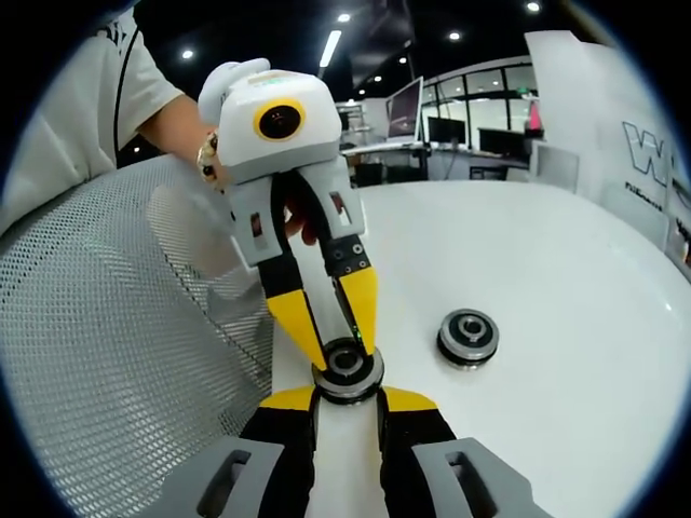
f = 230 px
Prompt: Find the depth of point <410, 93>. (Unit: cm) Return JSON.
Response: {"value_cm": 57.4}

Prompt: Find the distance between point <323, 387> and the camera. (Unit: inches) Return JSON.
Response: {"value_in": 4.6}

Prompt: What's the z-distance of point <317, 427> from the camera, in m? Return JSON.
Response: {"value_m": 0.107}

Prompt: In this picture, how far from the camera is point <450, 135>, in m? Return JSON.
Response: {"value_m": 2.042}

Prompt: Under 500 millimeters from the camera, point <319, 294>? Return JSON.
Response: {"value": true}

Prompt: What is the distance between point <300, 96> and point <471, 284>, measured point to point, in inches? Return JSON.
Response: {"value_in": 8.1}

